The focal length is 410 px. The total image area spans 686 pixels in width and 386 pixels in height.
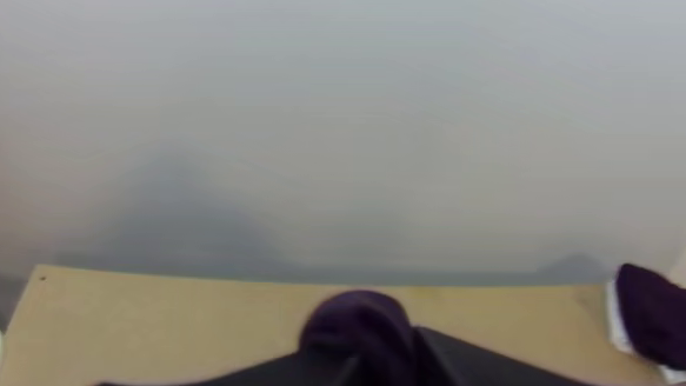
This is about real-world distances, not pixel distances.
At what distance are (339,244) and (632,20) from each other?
656mm

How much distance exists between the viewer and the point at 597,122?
62.8 centimetres

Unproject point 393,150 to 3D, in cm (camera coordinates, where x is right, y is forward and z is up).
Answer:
(7.6, 61.6, 6.6)

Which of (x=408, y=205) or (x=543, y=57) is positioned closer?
(x=543, y=57)

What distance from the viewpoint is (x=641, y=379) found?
46.9 centimetres

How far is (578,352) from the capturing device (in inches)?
20.17

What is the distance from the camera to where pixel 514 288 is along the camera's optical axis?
0.63 meters

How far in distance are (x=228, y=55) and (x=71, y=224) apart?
0.40 meters

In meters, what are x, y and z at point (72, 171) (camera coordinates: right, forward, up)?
(-0.442, 0.553, 0.046)

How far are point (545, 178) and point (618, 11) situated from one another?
340 mm

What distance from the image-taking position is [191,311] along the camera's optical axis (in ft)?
1.56

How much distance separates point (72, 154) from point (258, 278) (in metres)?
0.39

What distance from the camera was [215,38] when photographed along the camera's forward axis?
1.635 feet

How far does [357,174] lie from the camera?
24.80 inches

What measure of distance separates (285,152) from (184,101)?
0.17 metres

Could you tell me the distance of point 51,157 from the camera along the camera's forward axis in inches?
21.03

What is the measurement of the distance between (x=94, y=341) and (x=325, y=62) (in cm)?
46.4

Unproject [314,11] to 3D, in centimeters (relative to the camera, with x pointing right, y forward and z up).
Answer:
(-4.2, 49.8, 24.0)

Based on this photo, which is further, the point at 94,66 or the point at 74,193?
the point at 74,193

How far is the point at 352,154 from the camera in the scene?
2.008ft
